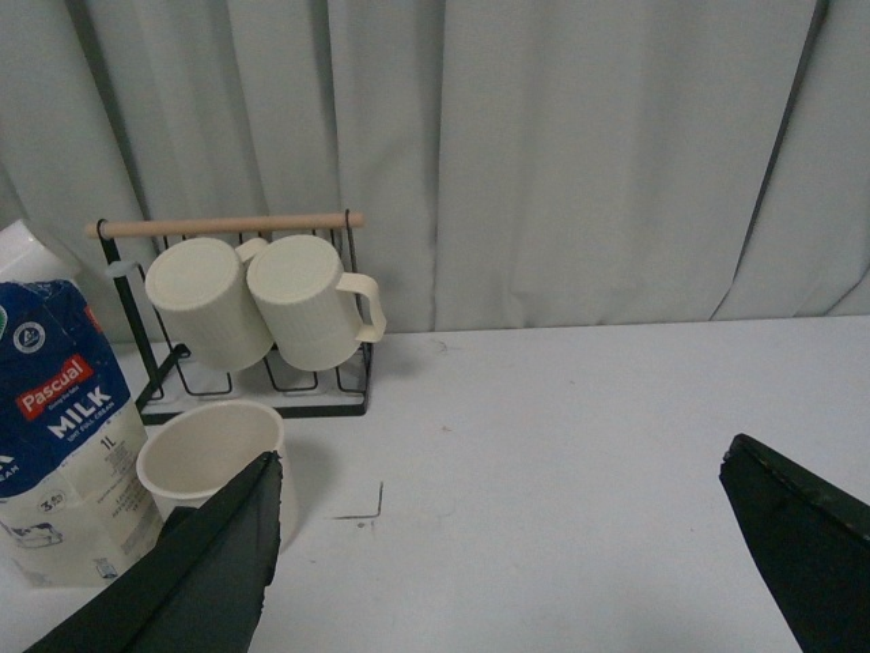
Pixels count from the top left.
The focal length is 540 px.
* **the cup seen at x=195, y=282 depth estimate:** 0.420 m
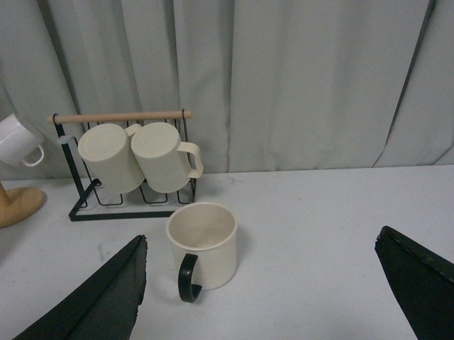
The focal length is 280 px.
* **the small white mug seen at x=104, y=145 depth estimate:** 0.421 m
